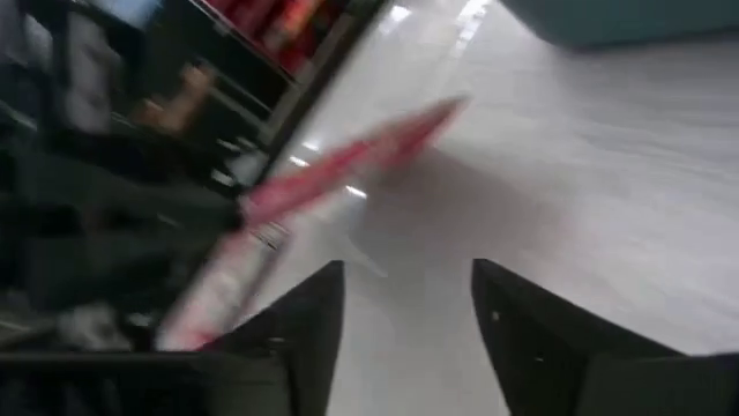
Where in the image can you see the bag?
(346, 163)

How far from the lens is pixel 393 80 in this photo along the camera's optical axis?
0.326m

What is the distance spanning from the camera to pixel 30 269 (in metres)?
0.136

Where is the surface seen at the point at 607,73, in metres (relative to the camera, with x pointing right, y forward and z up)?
(0.102, 0.159, 0.059)

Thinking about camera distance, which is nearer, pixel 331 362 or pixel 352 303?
pixel 331 362

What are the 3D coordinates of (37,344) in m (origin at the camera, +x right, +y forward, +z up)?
(-0.143, 0.159, -0.058)

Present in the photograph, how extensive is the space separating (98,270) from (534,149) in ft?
0.615

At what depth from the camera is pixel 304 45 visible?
2817 millimetres

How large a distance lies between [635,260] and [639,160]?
3.9 centimetres

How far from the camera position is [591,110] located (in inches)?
6.15

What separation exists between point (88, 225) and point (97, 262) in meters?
0.015

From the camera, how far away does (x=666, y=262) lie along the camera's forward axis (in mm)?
109

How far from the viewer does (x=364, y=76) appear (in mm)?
385

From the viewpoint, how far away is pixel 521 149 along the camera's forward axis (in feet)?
0.572

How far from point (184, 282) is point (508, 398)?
459 mm

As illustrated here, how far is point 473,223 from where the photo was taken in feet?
0.565

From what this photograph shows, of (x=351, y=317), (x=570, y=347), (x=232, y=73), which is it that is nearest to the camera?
(x=570, y=347)

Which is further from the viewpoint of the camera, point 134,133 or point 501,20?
point 501,20
